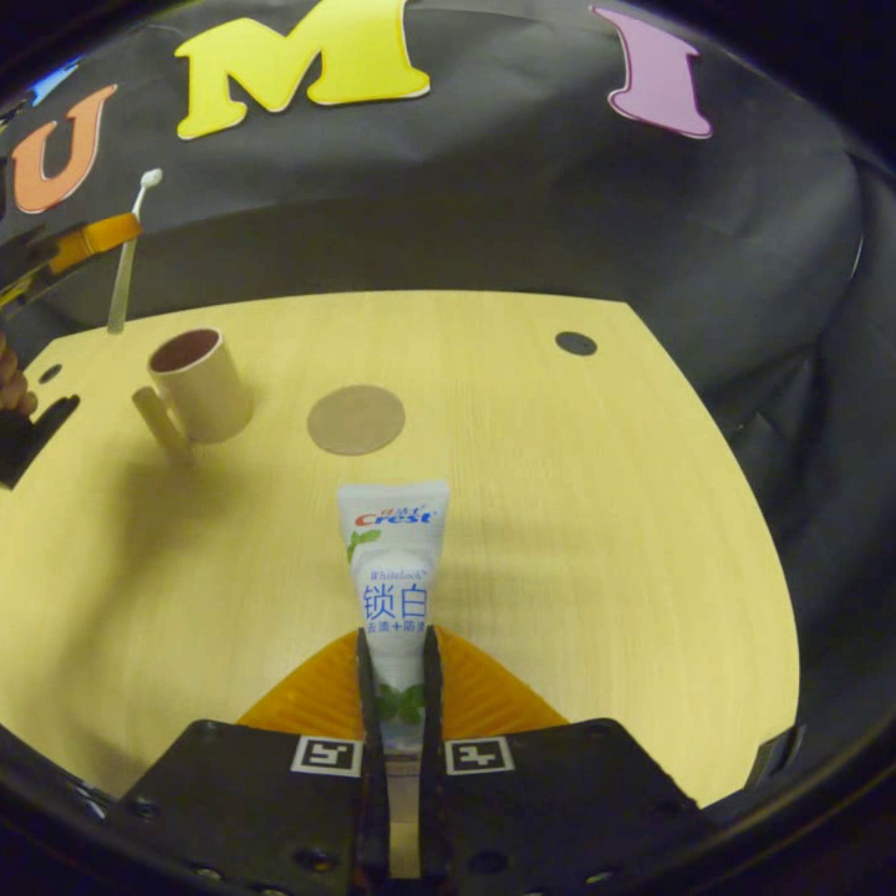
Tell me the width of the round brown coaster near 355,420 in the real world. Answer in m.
The width across the round brown coaster near 355,420 works out to 0.095 meters.
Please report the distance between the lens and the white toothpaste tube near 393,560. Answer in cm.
Measured from the camera, the white toothpaste tube near 393,560 is 14.7 centimeters away.
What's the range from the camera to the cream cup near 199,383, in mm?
The camera is separated from the cream cup near 199,383 by 313 millimeters.
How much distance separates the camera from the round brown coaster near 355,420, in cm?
The distance between the lens and the round brown coaster near 355,420 is 37.8 centimeters.
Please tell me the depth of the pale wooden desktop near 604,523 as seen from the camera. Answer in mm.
In camera coordinates, the pale wooden desktop near 604,523 has a depth of 291 millimeters.
